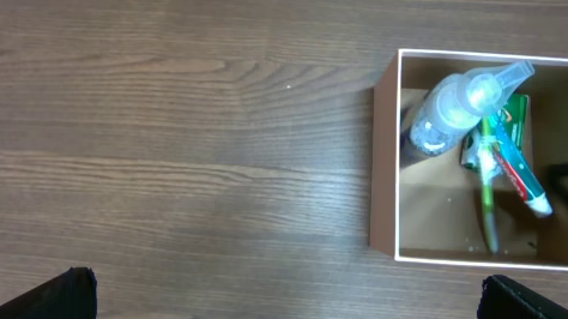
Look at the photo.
the surface at (555,82)/the surface at (42,67) farther from lens:
The surface at (42,67)
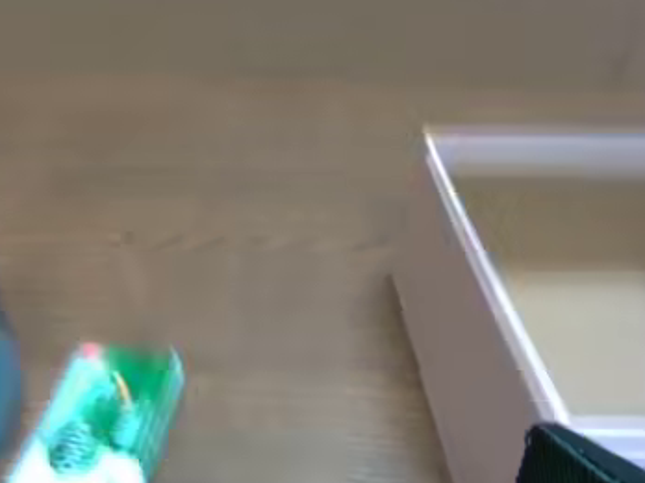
the surface at (540,378)/the surface at (590,408) farther from lens:
The surface at (590,408)
